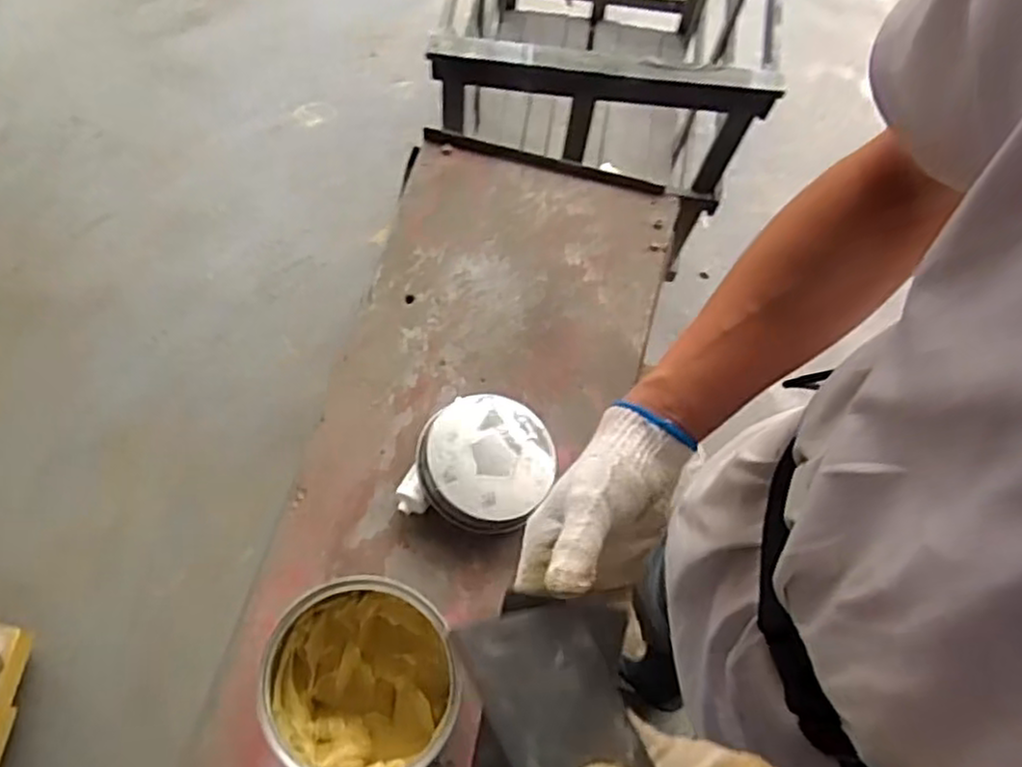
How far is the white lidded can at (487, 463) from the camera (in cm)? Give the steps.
Edges: (401, 480), (556, 479)
Real span ≈ 15.8 cm
Apparent span = sqrt((556 - 401)^2 + (480 - 479)^2) = 155 px
Focal length ≈ 720 px
Distance from the camera = focal length * real span / apparent span = 720 * 15.8 / 155 = 73.4 cm
